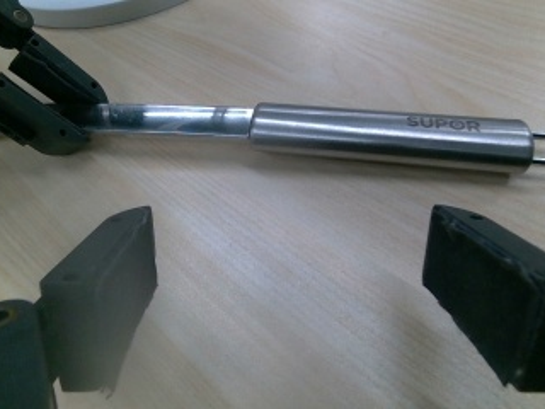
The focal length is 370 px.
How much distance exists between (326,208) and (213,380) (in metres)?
0.07

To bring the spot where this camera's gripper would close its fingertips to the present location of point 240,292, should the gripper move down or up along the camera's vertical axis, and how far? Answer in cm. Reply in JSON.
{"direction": "down", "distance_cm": 2.4}

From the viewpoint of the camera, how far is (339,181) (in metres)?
0.15

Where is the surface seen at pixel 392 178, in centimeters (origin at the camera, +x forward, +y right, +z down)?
(14.4, 4.6, -1.0)

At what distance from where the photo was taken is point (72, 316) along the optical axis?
6.2cm

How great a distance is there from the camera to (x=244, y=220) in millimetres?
142

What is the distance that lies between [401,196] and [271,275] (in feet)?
0.18

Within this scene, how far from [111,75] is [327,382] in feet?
0.60

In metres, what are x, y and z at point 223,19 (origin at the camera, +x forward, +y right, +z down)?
(0.209, -0.028, -0.106)

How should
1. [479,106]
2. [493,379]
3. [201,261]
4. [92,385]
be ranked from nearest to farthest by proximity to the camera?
[92,385], [493,379], [201,261], [479,106]

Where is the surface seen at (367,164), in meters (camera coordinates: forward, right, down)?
(0.149, 0.037, -0.016)

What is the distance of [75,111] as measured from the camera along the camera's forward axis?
166 mm

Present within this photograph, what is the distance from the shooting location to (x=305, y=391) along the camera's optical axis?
11.0 cm

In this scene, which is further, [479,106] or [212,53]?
[212,53]

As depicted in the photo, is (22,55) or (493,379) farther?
(22,55)

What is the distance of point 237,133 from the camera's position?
154 millimetres

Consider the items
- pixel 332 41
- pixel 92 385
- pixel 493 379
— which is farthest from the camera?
pixel 332 41

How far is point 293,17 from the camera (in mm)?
203

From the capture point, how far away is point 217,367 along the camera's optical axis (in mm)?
116

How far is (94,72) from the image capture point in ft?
0.65

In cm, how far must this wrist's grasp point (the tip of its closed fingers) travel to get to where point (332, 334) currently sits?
3.8

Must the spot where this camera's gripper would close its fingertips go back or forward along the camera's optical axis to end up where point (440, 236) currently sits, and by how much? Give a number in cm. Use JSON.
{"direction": "back", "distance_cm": 2.3}

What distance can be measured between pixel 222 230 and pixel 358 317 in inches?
2.26

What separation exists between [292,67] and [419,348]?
13.5 centimetres

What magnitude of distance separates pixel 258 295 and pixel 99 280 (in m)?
0.07

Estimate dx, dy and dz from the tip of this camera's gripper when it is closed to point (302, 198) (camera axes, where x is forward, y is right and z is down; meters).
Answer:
(0.031, 0.007, -0.009)
